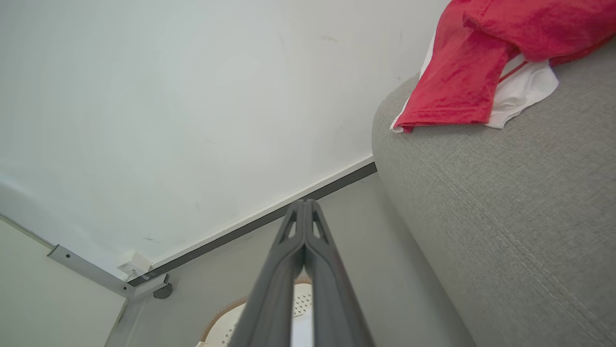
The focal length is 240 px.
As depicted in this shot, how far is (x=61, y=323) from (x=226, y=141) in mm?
728

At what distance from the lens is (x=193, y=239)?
0.908 m

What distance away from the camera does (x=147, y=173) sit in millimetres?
724

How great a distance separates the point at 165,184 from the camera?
2.475 feet

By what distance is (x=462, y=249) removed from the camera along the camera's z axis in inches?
8.66

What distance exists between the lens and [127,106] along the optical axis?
1.981ft

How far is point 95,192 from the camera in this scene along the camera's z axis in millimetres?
747

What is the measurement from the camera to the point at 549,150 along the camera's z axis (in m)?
0.177

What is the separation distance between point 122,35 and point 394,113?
62.3cm

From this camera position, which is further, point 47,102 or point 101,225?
point 101,225

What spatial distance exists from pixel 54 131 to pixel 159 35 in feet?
1.398

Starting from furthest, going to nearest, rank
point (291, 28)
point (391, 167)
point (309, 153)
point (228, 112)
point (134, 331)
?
point (134, 331), point (309, 153), point (228, 112), point (291, 28), point (391, 167)

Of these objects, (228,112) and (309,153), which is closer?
(228,112)

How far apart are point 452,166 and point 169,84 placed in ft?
2.137

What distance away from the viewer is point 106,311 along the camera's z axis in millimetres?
770

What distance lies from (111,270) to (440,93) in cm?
124.5

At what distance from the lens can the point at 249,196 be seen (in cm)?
80.9

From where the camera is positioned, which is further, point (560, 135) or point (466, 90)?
point (466, 90)

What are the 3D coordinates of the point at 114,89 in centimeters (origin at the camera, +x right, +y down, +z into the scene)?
(-48.7, -26.1, 57.7)

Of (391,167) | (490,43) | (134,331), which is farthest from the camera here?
(134,331)

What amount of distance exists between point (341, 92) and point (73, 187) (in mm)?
889

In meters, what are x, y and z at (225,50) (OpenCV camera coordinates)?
(-0.192, -0.335, 0.549)

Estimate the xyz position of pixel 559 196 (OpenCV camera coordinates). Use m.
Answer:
(0.181, 0.003, 0.158)
